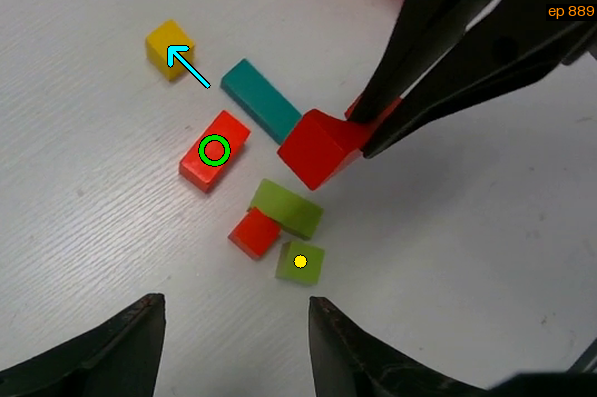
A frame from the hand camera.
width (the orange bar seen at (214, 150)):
28mm
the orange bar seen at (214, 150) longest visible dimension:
54mm
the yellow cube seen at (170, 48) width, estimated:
35mm
